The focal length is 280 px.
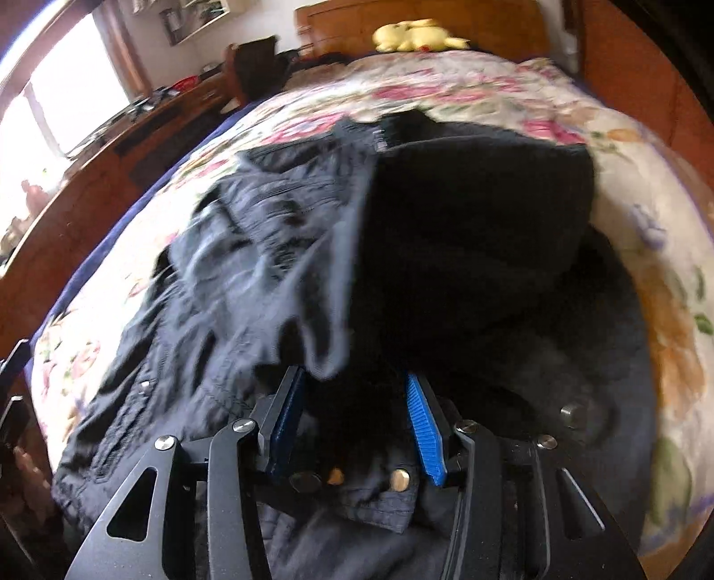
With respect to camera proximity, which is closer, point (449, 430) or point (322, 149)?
point (449, 430)

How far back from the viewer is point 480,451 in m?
0.061

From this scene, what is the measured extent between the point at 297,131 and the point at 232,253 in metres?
0.417

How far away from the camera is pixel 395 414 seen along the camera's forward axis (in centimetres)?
14.1

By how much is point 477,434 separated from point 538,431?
95mm

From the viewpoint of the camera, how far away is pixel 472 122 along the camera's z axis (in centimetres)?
37.3

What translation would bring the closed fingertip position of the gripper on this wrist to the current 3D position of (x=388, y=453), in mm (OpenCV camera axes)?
(17, 41, 1)

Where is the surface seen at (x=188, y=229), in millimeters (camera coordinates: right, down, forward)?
(-226, -103, 316)

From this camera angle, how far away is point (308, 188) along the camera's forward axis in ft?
1.047

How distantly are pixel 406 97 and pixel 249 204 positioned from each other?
55.8 centimetres

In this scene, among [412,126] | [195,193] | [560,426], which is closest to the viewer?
[560,426]

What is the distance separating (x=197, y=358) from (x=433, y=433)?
20.3 cm

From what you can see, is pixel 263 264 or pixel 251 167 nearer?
pixel 263 264

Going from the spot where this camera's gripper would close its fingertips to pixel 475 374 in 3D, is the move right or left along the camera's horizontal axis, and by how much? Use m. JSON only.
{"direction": "right", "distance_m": 0.069}

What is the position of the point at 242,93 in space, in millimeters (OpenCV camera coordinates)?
(-487, -914, 857)

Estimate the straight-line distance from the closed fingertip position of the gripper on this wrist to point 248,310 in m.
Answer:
0.129

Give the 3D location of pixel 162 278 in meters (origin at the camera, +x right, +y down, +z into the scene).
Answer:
(-0.248, -0.035, 0.293)

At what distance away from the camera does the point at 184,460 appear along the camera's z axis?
60 millimetres

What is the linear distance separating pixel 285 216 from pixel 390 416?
0.229 metres

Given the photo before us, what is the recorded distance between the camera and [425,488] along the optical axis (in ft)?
0.388

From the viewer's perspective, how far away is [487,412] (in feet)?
0.449

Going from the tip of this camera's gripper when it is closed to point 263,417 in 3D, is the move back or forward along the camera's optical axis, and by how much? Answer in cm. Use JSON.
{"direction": "back", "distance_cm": 4.7}

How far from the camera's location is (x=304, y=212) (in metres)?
0.287

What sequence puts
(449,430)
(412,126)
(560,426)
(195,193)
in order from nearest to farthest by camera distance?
(449,430)
(560,426)
(412,126)
(195,193)

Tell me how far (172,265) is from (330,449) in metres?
0.307

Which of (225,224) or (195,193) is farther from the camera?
(195,193)

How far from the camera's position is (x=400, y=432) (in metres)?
0.135
